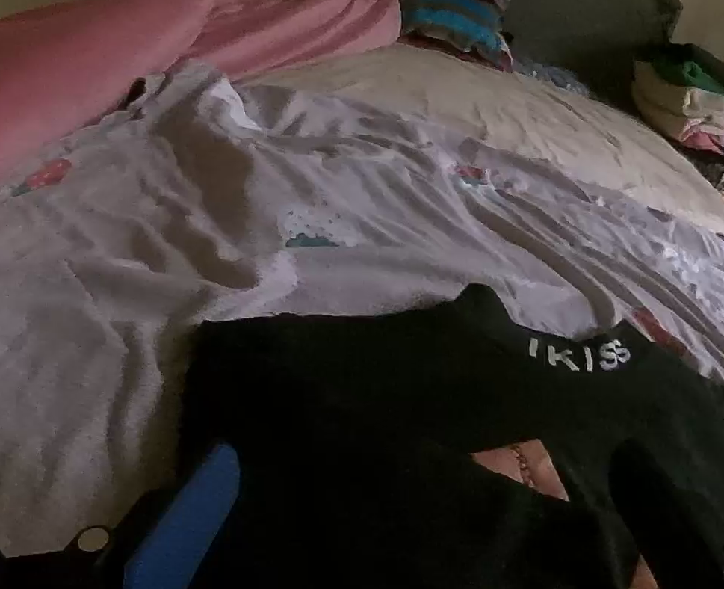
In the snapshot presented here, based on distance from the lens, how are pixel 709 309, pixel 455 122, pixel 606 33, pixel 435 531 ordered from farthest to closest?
pixel 606 33, pixel 455 122, pixel 709 309, pixel 435 531

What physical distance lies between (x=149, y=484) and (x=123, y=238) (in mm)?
194

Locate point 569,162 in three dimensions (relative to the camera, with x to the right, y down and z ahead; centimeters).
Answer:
(34.8, -23.1, 70.9)

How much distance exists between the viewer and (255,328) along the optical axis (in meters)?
0.224

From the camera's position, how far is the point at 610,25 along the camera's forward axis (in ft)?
4.872

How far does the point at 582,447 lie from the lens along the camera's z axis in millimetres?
211

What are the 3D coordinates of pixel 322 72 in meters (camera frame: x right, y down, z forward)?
(-0.086, -0.428, 0.817)

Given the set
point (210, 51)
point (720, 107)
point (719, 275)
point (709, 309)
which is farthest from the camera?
point (720, 107)

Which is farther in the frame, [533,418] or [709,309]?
[709,309]

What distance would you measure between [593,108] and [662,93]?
0.404 metres

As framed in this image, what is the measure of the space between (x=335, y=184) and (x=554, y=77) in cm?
155.3

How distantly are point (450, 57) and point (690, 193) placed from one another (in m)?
0.835

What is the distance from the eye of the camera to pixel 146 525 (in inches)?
2.89

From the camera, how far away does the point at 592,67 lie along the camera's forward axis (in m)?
1.583

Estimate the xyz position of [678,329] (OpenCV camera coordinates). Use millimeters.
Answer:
(290, 29, 352)

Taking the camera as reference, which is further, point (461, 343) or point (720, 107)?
point (720, 107)

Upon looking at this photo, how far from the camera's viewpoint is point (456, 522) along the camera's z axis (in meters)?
0.163

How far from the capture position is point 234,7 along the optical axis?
2.436 feet

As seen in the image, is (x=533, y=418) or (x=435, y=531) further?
(x=533, y=418)

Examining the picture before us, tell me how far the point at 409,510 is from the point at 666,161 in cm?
123.4

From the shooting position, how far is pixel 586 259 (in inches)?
15.29

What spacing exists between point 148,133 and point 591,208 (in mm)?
519

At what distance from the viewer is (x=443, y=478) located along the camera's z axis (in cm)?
17.9
